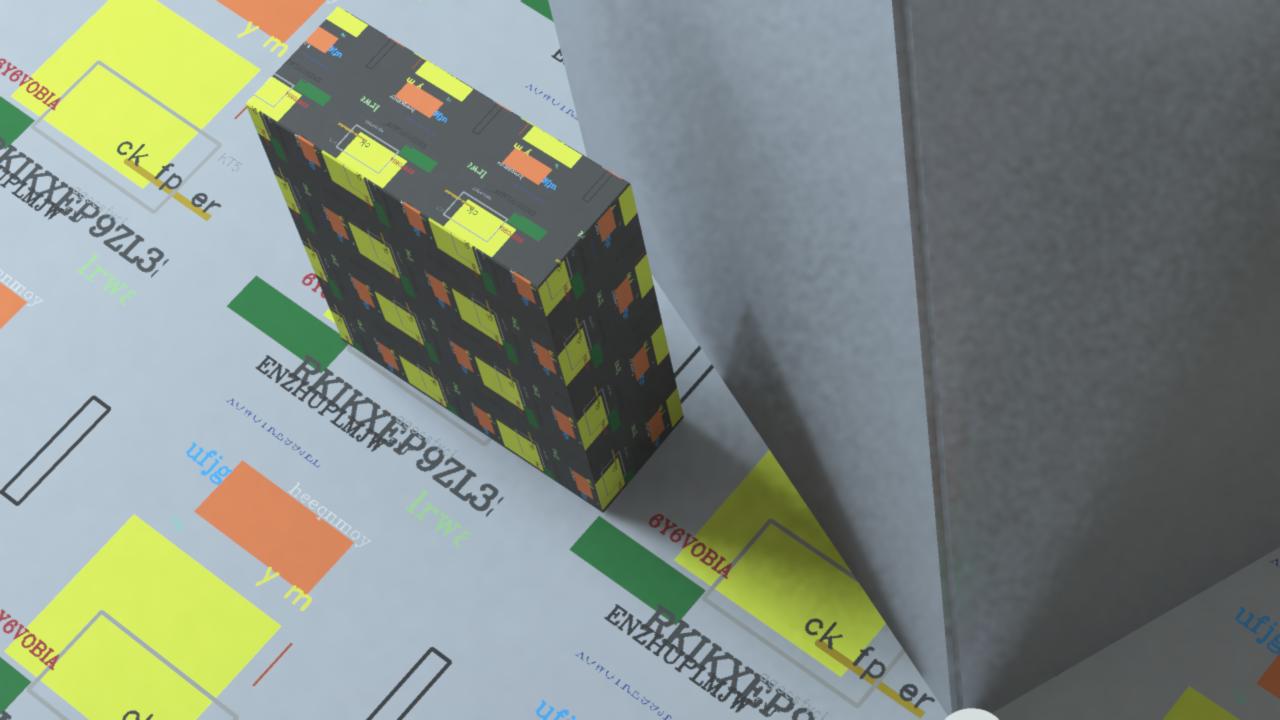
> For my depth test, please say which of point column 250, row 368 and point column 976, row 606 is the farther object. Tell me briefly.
Point column 250, row 368 is further.
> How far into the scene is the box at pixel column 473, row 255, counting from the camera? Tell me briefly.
It's roughly 1.37 m from the lens.
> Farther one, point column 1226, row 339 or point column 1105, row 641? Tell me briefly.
Farther: point column 1105, row 641
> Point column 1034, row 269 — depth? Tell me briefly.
Approximately 1.13 m.
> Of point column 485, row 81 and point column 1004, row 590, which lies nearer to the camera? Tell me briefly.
point column 1004, row 590
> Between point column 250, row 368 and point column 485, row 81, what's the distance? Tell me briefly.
I'd say 0.21 m.
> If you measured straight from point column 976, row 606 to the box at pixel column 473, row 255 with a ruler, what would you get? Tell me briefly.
approx 0.27 m
